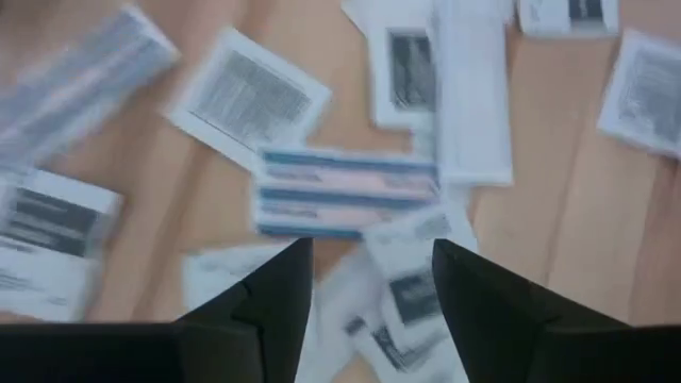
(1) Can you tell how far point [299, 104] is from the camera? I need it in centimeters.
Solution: around 16 centimeters
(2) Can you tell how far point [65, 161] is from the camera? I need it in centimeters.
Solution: around 14 centimeters
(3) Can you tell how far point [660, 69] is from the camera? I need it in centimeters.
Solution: around 18 centimeters
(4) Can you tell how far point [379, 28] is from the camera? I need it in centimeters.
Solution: around 16 centimeters
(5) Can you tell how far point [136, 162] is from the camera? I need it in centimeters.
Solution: around 15 centimeters
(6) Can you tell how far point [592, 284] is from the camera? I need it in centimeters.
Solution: around 17 centimeters
